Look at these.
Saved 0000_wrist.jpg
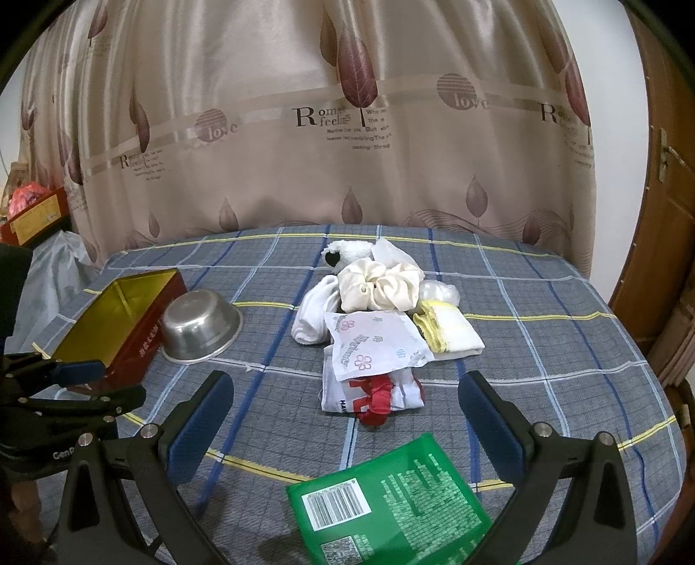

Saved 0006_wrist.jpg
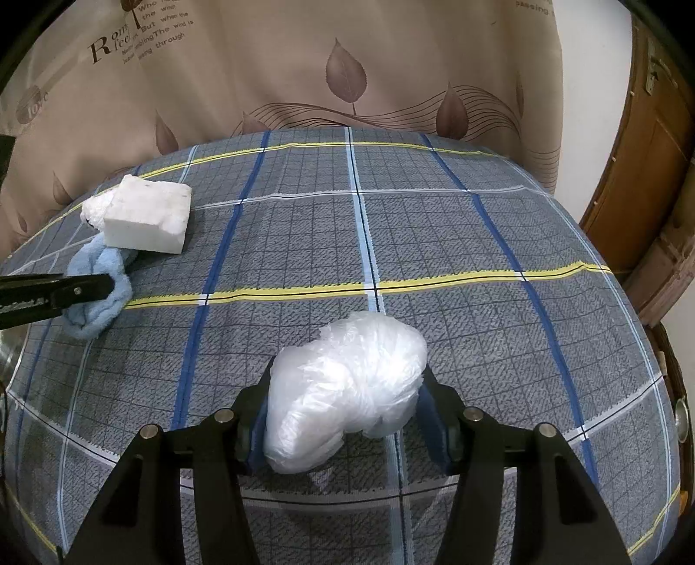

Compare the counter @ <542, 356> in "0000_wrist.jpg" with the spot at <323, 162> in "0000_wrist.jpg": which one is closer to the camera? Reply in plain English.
The counter @ <542, 356> in "0000_wrist.jpg" is nearer.

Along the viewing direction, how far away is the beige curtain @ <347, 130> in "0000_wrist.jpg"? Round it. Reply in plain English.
Close to 42 centimeters.

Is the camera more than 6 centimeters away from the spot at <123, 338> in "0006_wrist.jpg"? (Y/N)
Y

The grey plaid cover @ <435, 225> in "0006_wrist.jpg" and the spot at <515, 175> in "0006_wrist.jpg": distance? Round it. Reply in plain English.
They're about 17 centimeters apart.

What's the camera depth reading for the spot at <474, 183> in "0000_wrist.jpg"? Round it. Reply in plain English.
It's roughly 47 centimeters from the lens.

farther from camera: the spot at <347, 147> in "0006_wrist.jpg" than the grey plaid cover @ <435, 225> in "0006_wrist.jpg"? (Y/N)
Y

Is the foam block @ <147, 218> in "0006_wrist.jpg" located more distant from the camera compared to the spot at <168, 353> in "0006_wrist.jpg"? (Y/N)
Y

